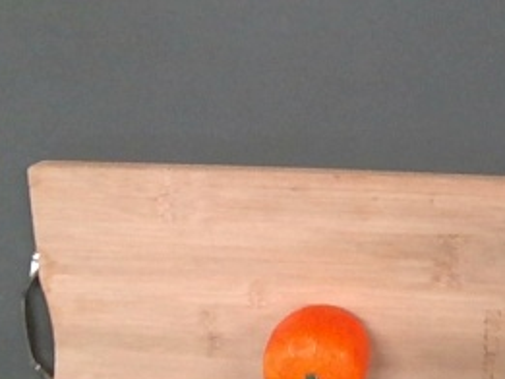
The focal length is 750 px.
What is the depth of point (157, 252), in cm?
49.7
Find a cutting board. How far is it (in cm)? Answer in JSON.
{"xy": [175, 265], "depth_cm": 49.9}
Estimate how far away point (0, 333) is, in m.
0.539
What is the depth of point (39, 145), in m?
0.493
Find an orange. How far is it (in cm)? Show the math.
Pixel: (316, 356)
Edge pixels: (264, 361), (368, 361)
Apparent size = 368 - 264 = 104 px
Real size: about 6.4 cm
Depth = focal length * real size / apparent size = 750 * 6.4 / 104 = 46.2 cm
